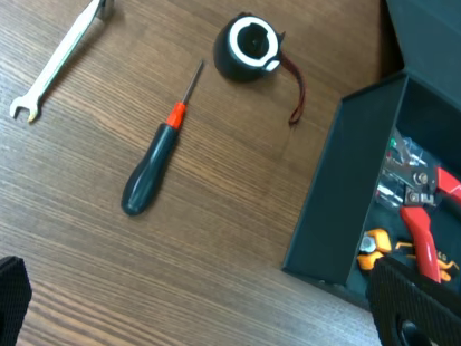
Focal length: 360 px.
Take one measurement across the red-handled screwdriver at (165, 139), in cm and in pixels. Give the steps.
True span ≈ 14.8 cm
Opposite edges: (128, 214), (204, 63)
Apparent span = √((204 - 128)² + (214 - 63)²) = 169 px
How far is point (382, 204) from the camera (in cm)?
35.4
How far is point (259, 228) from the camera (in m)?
0.317
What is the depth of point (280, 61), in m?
0.353
